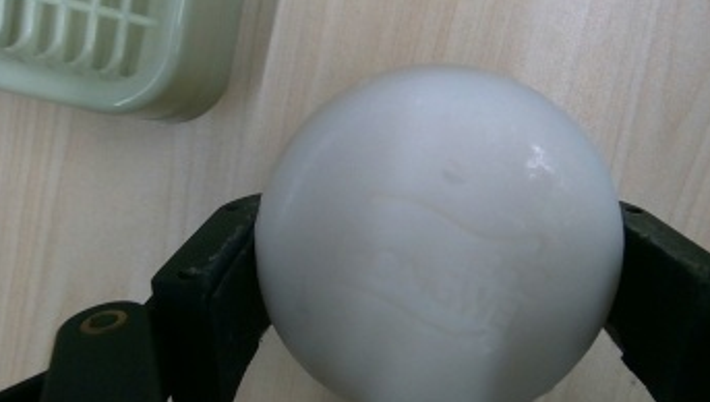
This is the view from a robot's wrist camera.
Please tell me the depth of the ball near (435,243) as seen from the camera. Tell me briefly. 0.070m or so.
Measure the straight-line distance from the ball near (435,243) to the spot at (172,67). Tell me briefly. Around 0.082m.
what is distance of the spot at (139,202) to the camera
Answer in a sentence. It's about 0.155m away.
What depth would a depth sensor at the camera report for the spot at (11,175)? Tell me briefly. Around 0.157m.
